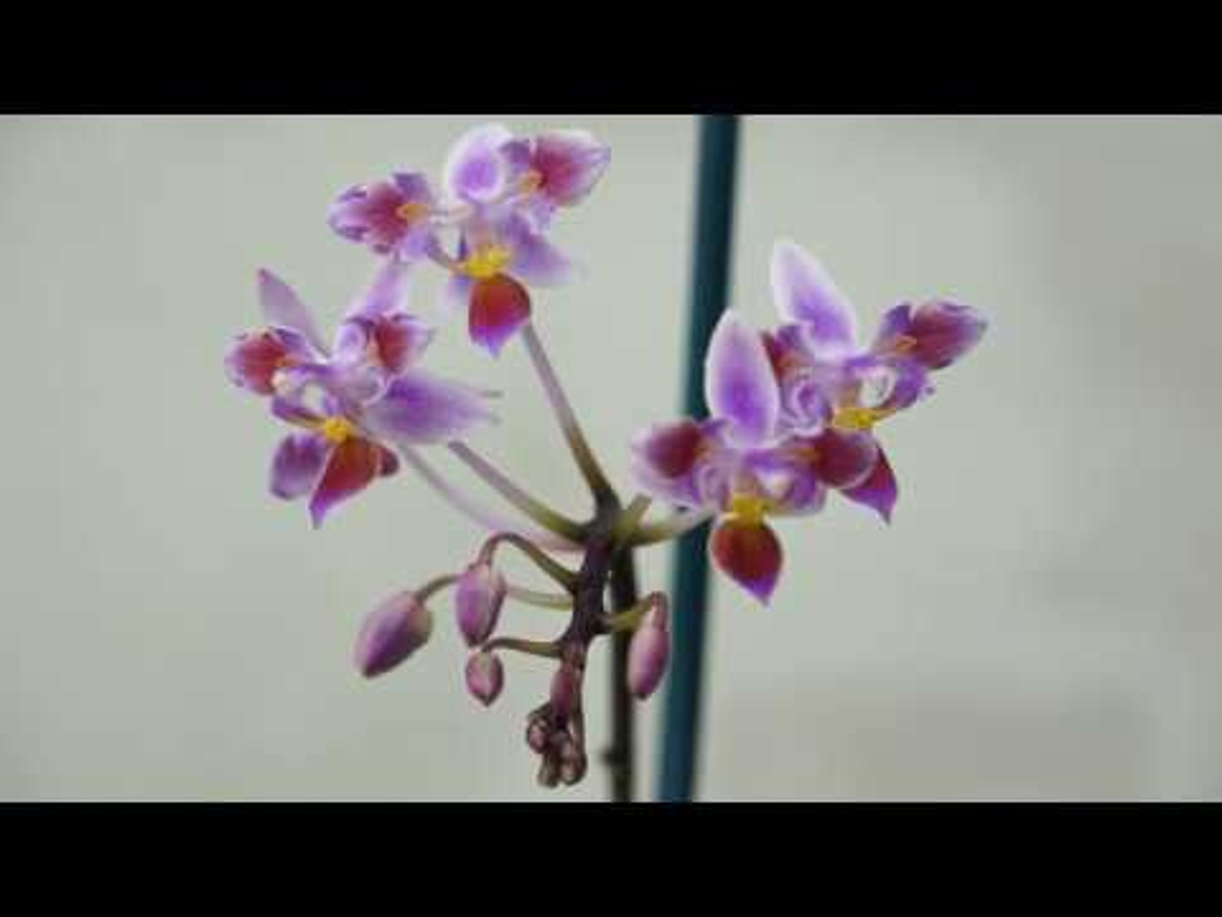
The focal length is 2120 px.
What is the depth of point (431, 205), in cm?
22.3
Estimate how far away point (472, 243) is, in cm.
22.4
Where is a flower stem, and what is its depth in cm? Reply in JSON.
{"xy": [622, 686], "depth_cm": 24.1}
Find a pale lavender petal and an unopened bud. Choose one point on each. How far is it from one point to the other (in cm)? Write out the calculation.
Pale lavender petal: pixel (742, 383), depth: about 20.6 cm
Unopened bud: pixel (650, 650), depth: about 21.7 cm
Gap in the image plane: about 2.8 cm
Depth gap = 21.7 - 20.6 = 1.1 cm
Total distance = sqrt(gap in the image plane^2 + depth gap^2) = sqrt(2.8^2 + 1.1^2) = 3.0 cm
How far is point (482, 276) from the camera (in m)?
0.23
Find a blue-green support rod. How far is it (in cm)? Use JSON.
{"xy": [696, 406], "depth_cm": 26.0}
